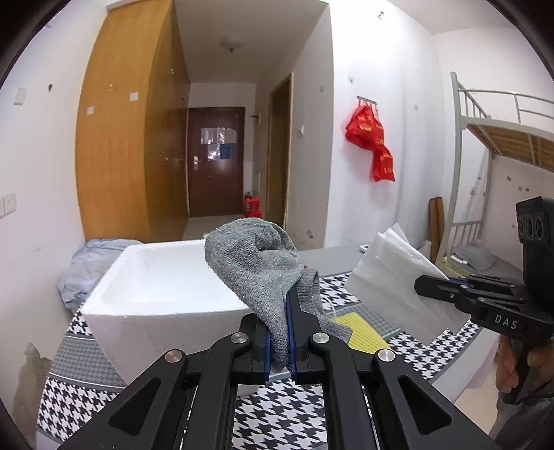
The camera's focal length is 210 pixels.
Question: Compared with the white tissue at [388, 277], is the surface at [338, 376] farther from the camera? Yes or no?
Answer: no

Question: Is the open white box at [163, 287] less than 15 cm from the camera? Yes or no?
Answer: no

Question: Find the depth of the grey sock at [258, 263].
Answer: 11.5 cm

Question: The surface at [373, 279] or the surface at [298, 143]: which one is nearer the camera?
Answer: the surface at [373, 279]

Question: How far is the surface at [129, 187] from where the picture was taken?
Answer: 112.7 cm

